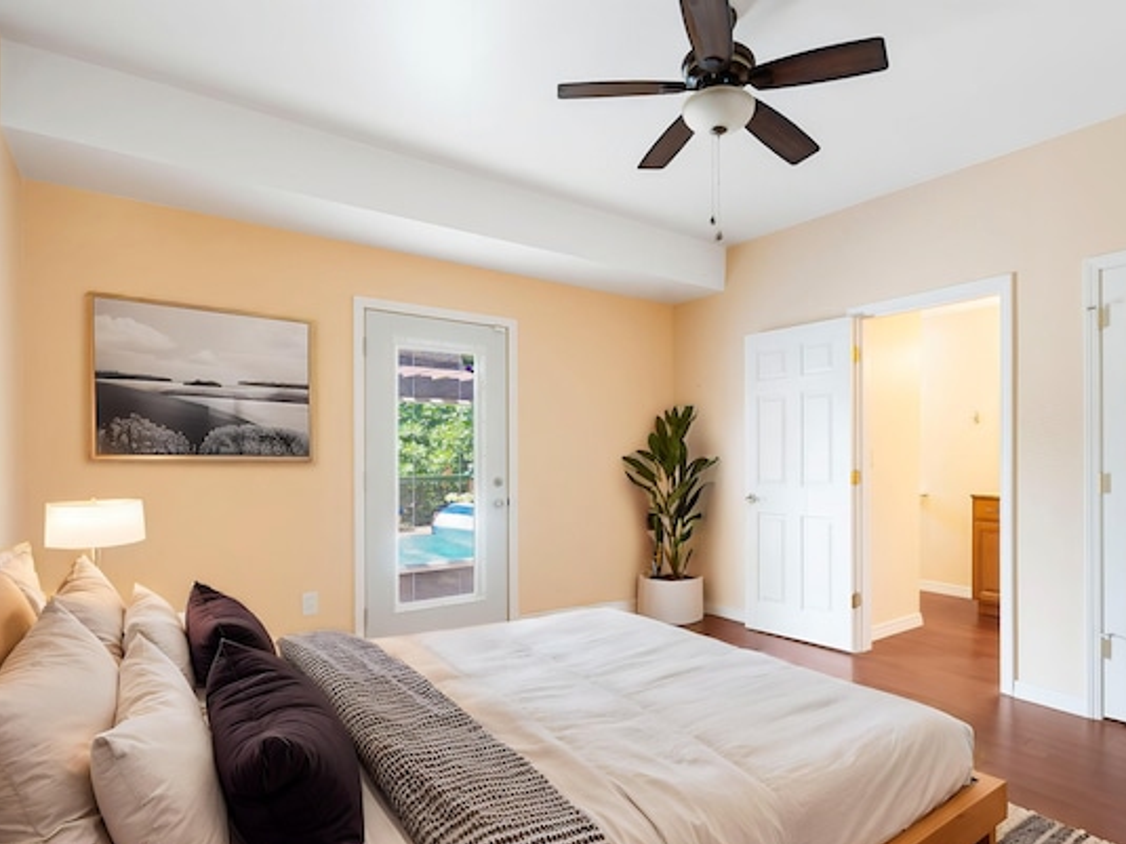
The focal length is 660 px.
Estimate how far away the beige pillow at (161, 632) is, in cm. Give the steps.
Edge pixels: (134, 584), (195, 686)
Actual size ≈ 32.1 cm
Size in the image = √((195 − 134)² + (686 − 584)²) = 119 px
Distance = focal length × actual size / size in the image = 660 × 32.1 / 119 = 178.0 cm
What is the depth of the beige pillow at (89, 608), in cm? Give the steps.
Edge pixels: (55, 592), (122, 653)
Actual size ≈ 25.6 cm
Size in the image = √((122 − 55)² + (653 − 592)²) = 91 px
Distance = focal length × actual size / size in the image = 660 × 25.6 / 91 = 185.7 cm
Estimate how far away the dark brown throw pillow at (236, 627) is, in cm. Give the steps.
Edge pixels: (201, 582), (201, 688)
Actual size ≈ 28.6 cm
Size in the image = 688 − 582 = 106 px
Distance = focal length × actual size / size in the image = 660 × 28.6 / 106 = 178.1 cm
